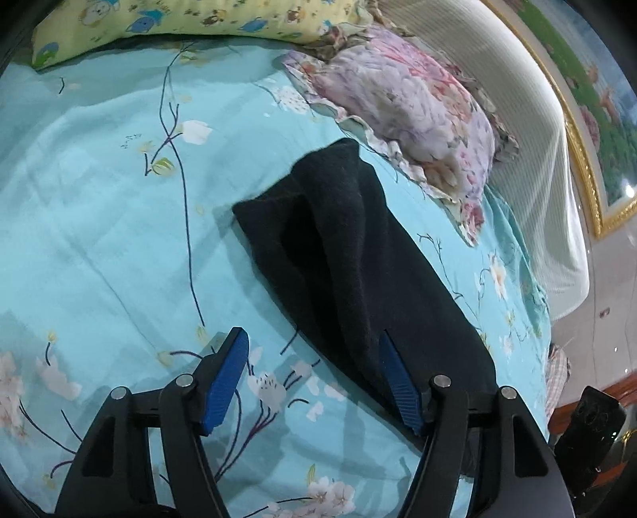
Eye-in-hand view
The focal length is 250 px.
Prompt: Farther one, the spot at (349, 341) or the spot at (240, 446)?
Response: the spot at (349, 341)

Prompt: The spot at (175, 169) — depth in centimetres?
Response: ~13.2 centimeters

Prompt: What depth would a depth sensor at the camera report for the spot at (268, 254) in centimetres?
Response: ~14.4 centimeters

